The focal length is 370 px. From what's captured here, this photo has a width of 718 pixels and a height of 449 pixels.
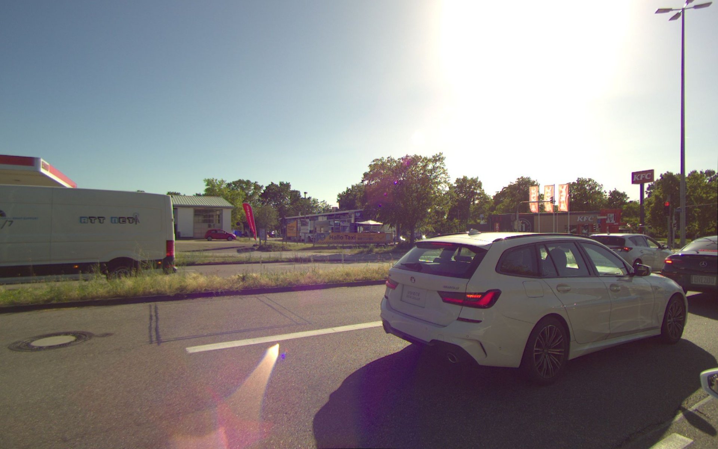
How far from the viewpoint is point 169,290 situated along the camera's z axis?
764 centimetres

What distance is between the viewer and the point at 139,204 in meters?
9.87

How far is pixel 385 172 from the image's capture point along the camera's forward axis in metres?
31.7

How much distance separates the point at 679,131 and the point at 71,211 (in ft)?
96.0

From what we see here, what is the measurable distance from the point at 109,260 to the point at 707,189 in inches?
3491

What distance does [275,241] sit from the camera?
31.2m

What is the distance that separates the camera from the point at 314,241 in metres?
34.8

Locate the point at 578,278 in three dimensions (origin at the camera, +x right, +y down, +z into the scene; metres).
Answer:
(2.38, 0.54, 4.04)

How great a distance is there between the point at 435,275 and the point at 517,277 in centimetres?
82

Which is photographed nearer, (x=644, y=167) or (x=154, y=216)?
(x=154, y=216)

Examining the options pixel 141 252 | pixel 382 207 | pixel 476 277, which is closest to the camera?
pixel 476 277

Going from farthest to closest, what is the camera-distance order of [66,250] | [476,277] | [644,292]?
[66,250] > [644,292] > [476,277]

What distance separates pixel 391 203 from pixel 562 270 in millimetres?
28656

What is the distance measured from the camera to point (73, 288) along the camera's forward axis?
23.2 feet

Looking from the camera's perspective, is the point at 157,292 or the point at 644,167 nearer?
the point at 157,292

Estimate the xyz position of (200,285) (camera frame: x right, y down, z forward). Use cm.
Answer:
(-350, 122, 801)

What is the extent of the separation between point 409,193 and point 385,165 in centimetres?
323

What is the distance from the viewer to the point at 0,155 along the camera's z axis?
25062 mm

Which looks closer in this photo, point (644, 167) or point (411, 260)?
point (411, 260)

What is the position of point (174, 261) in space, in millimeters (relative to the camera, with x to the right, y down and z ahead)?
(-5165, 919, 10168)

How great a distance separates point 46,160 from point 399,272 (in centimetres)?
3472

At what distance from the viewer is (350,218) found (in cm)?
5426

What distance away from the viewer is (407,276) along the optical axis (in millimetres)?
3878
